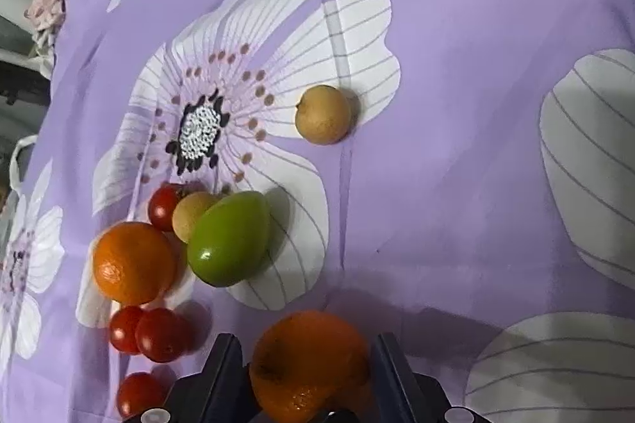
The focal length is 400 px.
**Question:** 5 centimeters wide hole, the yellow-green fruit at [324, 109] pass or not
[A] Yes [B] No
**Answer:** A

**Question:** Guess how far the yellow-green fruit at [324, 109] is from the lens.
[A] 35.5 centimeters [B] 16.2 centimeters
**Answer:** B

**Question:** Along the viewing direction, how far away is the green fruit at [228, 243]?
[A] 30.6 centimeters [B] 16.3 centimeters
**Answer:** B

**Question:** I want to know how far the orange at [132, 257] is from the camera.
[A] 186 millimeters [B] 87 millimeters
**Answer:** A

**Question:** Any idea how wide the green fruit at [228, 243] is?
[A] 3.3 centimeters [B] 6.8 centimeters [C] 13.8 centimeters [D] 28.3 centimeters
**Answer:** A

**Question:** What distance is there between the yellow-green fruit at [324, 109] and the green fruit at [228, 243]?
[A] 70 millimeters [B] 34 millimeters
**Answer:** A

